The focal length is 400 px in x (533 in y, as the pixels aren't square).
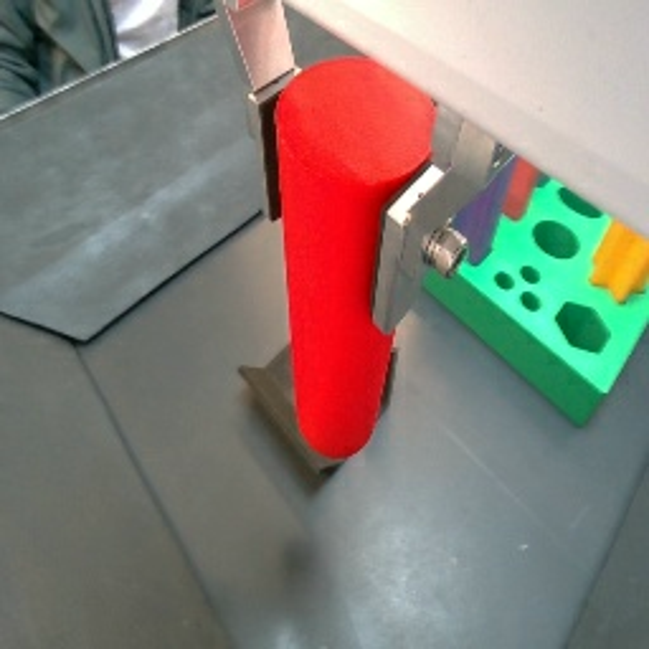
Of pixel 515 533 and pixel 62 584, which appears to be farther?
pixel 515 533

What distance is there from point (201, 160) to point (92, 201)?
5.63 inches

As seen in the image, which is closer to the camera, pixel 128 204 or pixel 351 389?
pixel 351 389

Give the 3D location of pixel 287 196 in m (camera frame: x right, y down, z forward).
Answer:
(-0.010, -0.032, 0.133)

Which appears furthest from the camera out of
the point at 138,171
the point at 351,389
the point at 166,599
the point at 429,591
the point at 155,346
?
the point at 138,171

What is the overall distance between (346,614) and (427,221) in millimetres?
299

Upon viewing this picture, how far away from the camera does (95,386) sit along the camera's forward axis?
441 millimetres

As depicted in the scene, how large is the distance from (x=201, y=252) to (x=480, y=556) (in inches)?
16.62

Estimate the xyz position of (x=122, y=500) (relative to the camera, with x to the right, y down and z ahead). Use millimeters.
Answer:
(-174, 119, 351)

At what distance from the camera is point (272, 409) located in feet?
1.259

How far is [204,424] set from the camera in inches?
16.48

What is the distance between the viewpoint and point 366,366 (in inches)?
7.00

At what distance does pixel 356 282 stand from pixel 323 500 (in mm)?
272

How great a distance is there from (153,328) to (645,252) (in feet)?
1.751

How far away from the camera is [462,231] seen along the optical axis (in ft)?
1.471

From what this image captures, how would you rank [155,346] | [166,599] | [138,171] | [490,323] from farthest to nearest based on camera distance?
[138,171]
[155,346]
[490,323]
[166,599]

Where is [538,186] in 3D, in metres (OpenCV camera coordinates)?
(0.299, -0.140, 0.529)

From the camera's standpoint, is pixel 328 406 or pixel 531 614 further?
pixel 531 614

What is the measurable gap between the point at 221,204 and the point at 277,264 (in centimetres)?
10.6

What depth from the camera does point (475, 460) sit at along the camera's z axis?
0.391 metres

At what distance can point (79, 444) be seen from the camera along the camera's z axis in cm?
36.9

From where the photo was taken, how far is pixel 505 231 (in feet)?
1.566

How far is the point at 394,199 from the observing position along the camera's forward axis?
0.119m
